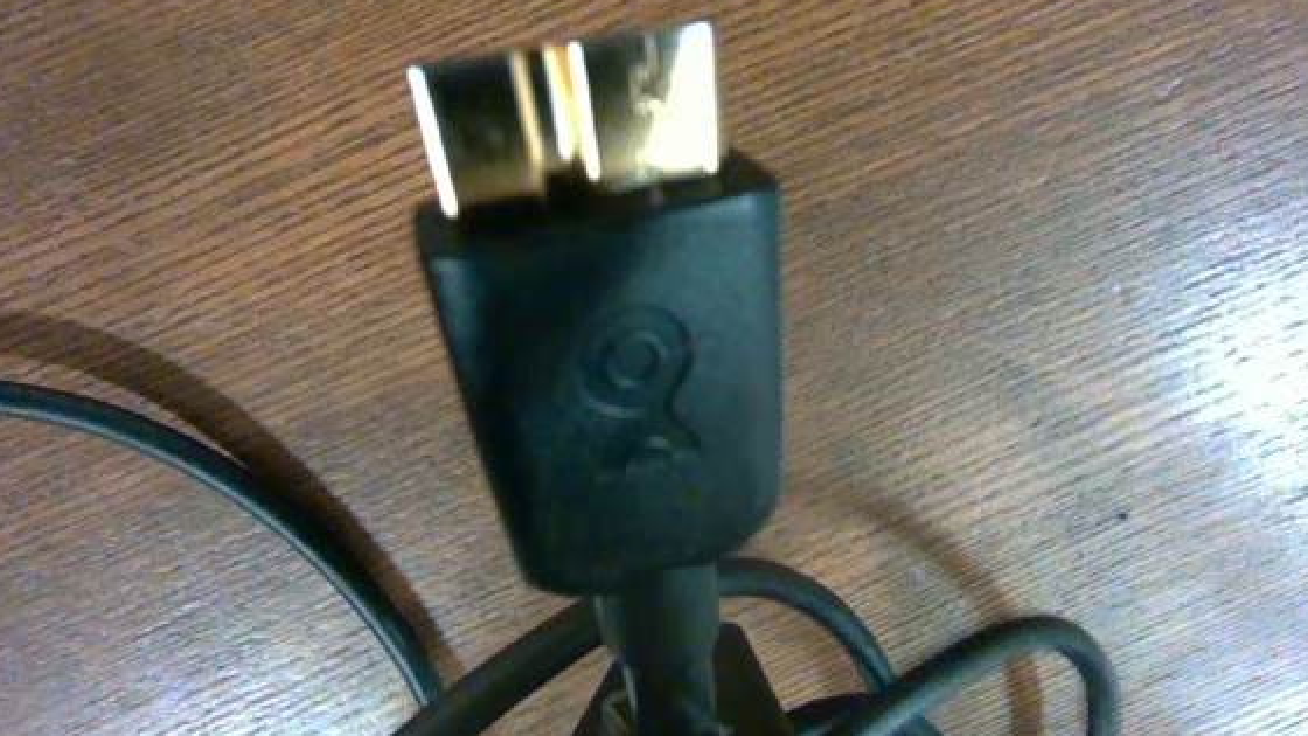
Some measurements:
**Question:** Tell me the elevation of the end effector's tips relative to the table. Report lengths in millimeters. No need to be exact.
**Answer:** Around 47 mm.

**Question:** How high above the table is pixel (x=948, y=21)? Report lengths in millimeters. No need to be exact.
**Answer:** Around 0 mm.

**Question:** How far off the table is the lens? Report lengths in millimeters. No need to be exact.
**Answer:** Around 136 mm.

